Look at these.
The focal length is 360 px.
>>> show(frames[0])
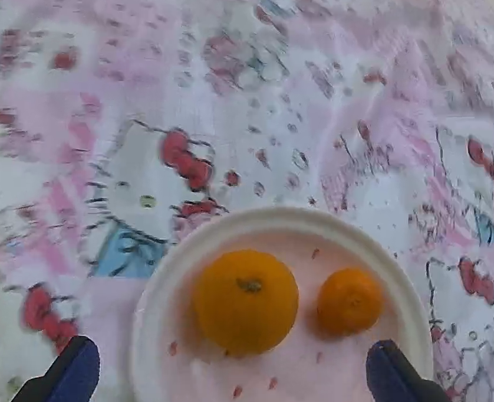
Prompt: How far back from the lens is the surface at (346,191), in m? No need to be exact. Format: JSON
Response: {"estimate_m": 0.29}

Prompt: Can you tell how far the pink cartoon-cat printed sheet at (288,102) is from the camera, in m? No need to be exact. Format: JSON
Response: {"estimate_m": 0.32}

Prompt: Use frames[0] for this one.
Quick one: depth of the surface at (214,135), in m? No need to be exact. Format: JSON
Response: {"estimate_m": 0.30}

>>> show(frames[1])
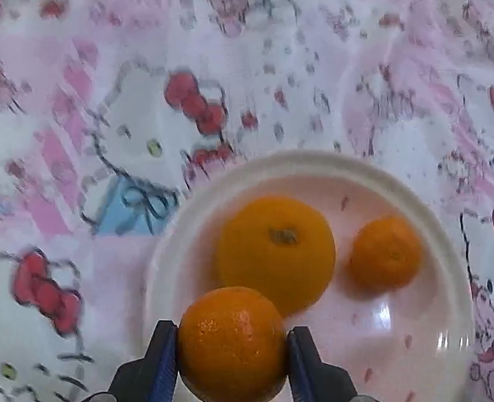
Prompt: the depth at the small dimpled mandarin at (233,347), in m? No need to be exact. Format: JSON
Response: {"estimate_m": 0.10}

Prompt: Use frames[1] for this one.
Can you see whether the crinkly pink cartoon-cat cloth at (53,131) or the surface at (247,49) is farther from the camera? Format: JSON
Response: {"estimate": "surface at (247,49)"}

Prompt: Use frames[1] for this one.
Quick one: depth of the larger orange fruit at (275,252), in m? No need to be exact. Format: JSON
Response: {"estimate_m": 0.17}

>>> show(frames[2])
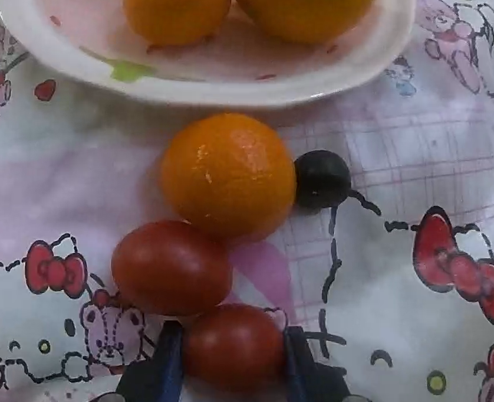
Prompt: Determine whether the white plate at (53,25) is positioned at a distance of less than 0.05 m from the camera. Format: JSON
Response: {"estimate": false}

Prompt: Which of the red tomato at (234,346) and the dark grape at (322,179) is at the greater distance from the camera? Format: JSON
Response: {"estimate": "dark grape"}

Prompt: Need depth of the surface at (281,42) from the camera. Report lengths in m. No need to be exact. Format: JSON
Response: {"estimate_m": 0.14}

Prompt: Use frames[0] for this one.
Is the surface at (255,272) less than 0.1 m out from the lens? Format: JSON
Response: {"estimate": false}

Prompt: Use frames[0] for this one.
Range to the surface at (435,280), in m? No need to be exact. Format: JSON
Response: {"estimate_m": 0.26}

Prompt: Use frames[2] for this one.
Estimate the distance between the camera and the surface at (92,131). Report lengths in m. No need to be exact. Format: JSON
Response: {"estimate_m": 0.13}

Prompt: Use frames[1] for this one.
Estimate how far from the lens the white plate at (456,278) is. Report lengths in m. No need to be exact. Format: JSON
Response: {"estimate_m": 0.21}

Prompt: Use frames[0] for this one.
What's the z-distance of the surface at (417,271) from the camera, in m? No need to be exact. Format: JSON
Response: {"estimate_m": 0.26}

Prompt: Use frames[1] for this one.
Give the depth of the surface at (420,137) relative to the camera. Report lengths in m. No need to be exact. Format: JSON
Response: {"estimate_m": 0.27}

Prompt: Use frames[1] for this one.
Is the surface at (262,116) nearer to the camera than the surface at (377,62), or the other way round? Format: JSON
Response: {"estimate": "surface at (262,116)"}

